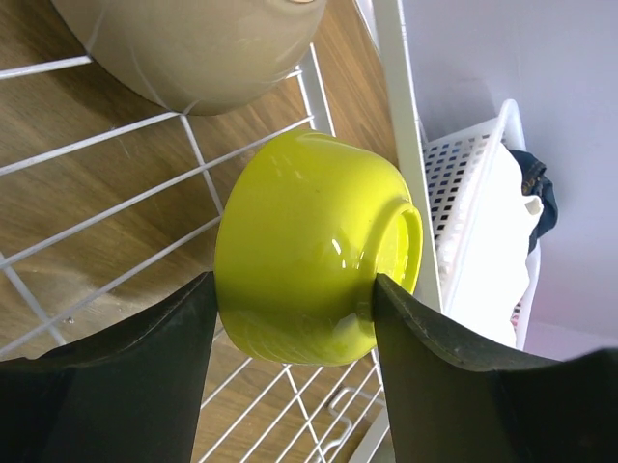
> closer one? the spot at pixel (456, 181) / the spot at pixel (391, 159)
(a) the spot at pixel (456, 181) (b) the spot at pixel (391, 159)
a
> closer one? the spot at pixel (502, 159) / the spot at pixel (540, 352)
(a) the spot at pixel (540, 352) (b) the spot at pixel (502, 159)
b
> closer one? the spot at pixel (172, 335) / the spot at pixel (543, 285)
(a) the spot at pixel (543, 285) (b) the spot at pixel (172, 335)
b
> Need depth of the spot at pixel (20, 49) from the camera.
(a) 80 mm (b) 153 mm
b
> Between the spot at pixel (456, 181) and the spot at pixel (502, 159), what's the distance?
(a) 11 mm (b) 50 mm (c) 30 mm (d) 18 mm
b
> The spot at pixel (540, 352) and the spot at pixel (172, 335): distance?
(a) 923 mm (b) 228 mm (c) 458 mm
a
